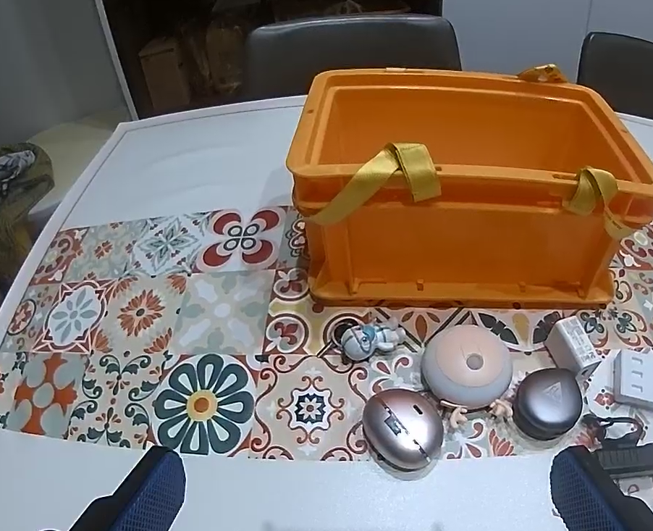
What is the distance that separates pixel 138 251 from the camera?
1.612 feet

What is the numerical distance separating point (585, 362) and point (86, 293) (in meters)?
0.502

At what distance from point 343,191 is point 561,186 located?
15.3 cm

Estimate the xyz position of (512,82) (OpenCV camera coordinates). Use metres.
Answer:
(0.182, -0.193, 0.400)

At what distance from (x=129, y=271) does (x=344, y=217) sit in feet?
0.926

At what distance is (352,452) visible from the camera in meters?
0.308

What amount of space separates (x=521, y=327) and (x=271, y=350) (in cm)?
22.3

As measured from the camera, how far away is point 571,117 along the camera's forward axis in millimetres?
406

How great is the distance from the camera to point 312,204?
32.0 cm

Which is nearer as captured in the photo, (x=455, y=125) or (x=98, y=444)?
(x=98, y=444)

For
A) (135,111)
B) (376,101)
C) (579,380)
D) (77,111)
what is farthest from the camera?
(77,111)

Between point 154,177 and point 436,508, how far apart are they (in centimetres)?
55.1

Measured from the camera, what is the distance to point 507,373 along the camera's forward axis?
310 millimetres

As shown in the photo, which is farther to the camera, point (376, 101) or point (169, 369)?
point (376, 101)

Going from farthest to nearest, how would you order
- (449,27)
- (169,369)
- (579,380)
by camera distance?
(449,27)
(169,369)
(579,380)

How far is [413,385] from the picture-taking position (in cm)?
34.1

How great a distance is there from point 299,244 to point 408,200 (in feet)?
0.584

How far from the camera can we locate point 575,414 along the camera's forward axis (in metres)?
0.279

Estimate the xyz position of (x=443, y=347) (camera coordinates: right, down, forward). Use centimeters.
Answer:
(8.9, 6.2, 32.7)

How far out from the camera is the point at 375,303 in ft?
1.319

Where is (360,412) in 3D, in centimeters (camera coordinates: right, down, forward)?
(2.5, 11.3, 32.9)

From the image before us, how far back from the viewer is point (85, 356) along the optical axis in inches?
15.58

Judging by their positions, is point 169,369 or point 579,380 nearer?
point 579,380
